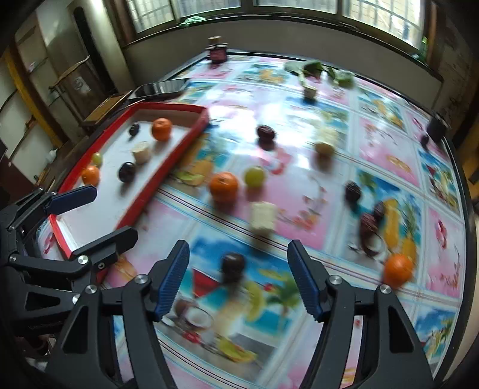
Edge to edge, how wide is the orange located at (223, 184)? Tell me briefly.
3.0cm
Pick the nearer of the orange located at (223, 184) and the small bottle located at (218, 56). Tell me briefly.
The orange, I think.
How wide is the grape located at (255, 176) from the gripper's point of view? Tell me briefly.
2.3cm, roughly.
